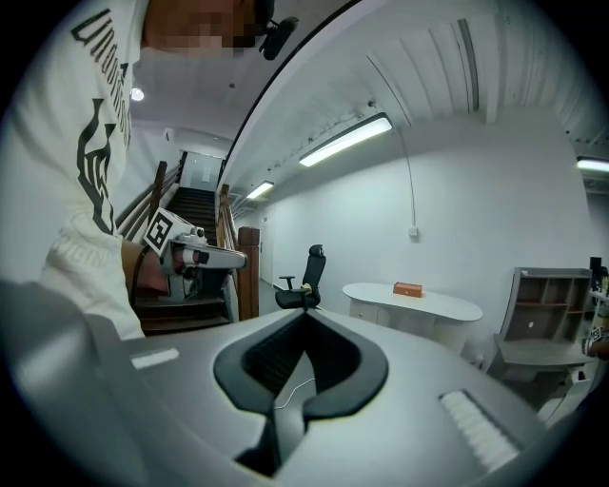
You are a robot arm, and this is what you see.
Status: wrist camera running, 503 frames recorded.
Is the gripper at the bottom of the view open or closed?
The gripper is open.

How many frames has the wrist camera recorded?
503 frames

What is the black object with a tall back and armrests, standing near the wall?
An office chair

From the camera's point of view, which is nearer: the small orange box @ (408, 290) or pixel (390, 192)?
small orange box @ (408, 290)

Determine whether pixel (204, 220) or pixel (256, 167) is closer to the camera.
pixel (256, 167)

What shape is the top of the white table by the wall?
It is a long shape with rounded ends.

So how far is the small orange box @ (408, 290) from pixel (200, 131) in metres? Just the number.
6.71

